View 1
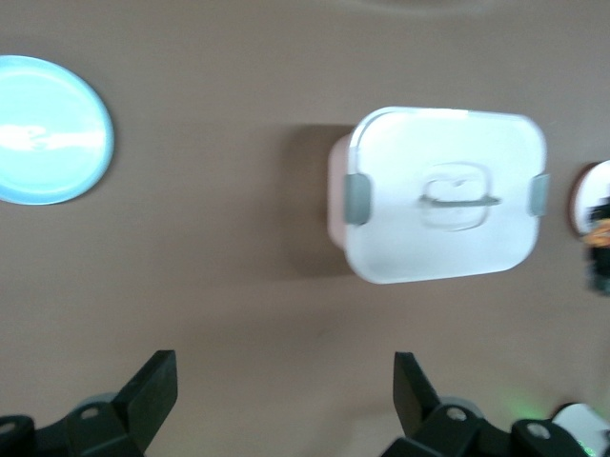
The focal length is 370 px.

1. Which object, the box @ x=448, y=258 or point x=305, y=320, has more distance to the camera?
Point x=305, y=320
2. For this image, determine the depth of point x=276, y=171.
0.596 m
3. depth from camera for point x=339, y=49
0.595 m
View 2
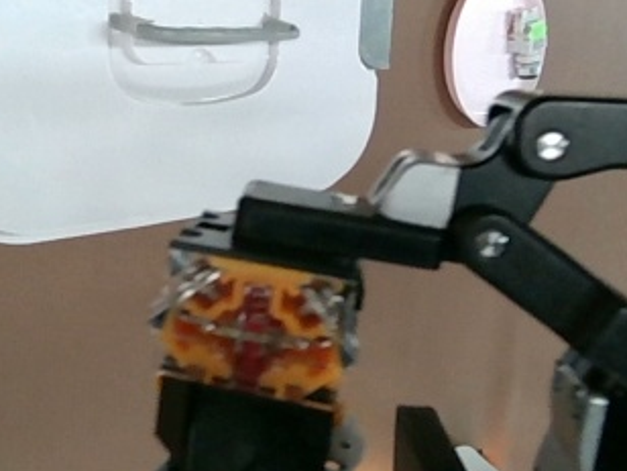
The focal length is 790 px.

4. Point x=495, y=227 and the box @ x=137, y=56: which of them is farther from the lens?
The box @ x=137, y=56
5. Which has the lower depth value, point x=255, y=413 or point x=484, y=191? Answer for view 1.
Point x=484, y=191
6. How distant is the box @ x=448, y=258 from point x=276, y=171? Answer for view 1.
0.296 m
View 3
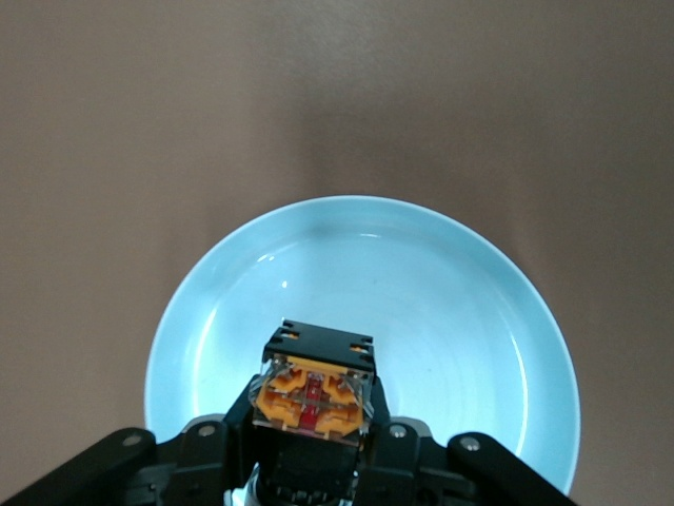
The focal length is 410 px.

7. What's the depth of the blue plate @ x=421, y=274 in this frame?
0.185 m
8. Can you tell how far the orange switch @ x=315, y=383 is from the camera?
0.120 m
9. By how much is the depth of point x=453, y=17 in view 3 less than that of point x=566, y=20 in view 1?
0.537 m
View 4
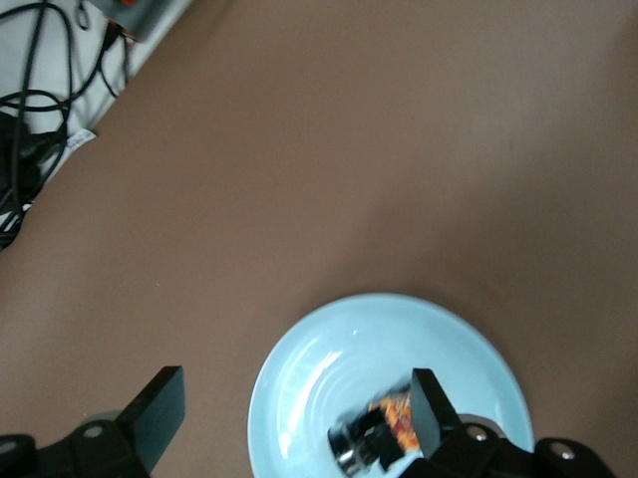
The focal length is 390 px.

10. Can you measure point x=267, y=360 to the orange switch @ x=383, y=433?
0.093 m
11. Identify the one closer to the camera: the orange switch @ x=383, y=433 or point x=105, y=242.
The orange switch @ x=383, y=433
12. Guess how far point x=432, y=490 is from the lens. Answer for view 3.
0.106 m
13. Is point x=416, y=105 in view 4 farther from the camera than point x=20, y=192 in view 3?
Yes
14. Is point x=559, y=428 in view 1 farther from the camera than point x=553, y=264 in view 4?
No
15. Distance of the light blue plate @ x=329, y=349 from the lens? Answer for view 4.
0.279 m
